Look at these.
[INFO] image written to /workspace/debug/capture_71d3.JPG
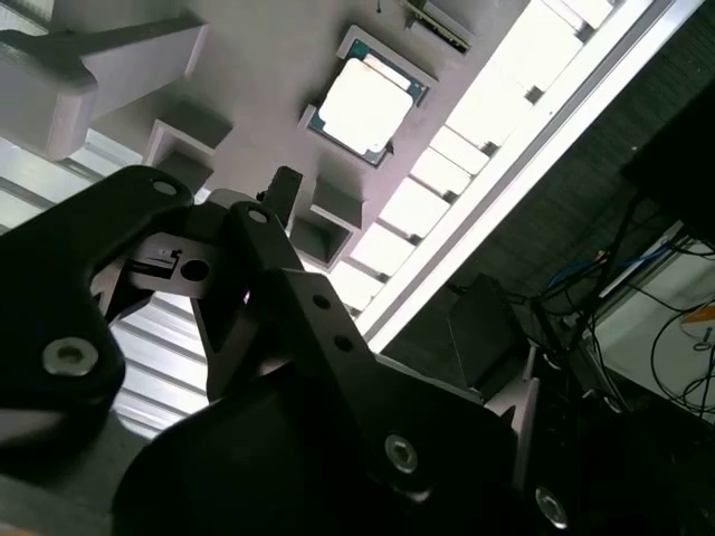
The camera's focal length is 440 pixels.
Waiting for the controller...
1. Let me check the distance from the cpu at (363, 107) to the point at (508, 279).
119.6 centimetres
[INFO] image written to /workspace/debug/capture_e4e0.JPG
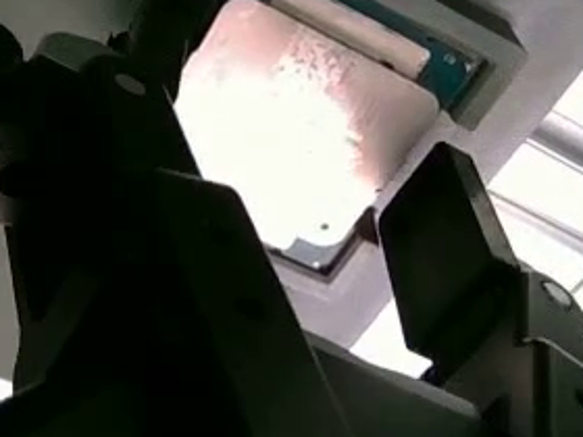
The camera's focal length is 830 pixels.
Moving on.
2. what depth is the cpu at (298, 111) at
14.3 centimetres
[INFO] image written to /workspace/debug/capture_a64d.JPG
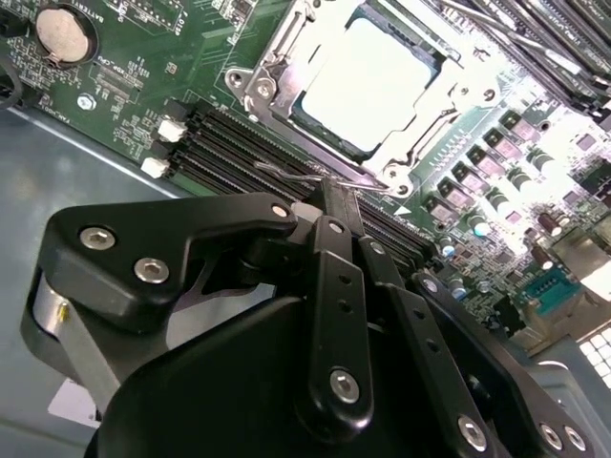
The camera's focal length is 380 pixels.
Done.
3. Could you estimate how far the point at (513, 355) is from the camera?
21.9 centimetres
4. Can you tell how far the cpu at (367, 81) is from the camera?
15.5 centimetres
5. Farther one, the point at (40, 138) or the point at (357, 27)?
The point at (40, 138)
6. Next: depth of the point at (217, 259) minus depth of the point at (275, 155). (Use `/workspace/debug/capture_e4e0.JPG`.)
-6.0 centimetres
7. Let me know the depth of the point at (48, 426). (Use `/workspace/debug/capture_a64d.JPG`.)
9.5 centimetres
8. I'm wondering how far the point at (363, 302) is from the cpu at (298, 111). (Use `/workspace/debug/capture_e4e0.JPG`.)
6.2 centimetres
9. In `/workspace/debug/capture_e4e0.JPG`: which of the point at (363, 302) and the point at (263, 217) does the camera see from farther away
The point at (363, 302)
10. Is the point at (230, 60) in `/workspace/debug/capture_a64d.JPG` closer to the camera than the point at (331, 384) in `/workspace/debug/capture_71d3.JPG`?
No
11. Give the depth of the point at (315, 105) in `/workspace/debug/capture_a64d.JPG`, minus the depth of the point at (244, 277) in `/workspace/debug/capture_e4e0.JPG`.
7.3 centimetres
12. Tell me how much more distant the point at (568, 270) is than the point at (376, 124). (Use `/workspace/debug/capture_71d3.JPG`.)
106.5 centimetres
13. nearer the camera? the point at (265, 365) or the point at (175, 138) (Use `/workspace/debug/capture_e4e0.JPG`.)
The point at (265, 365)
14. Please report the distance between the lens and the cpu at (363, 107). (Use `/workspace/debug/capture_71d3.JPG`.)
24.7 centimetres
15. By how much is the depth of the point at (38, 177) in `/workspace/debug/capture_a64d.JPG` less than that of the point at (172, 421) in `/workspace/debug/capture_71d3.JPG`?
27.6 centimetres
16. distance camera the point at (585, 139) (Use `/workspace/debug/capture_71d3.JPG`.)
110.8 centimetres
